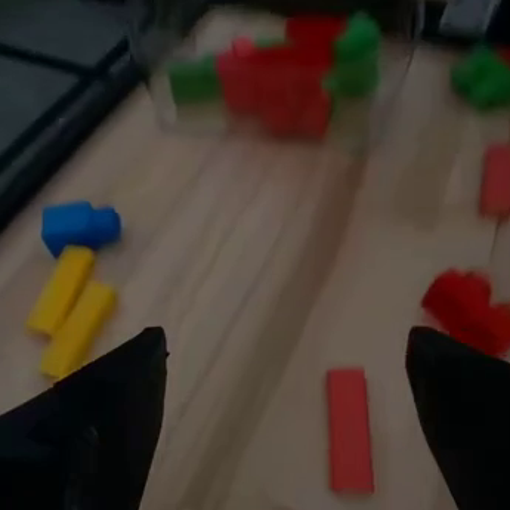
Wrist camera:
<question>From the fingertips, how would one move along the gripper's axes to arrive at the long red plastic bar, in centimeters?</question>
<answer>5.0 centimeters right, then 13.9 centimeters down, then 14.9 centimeters forward.</answer>
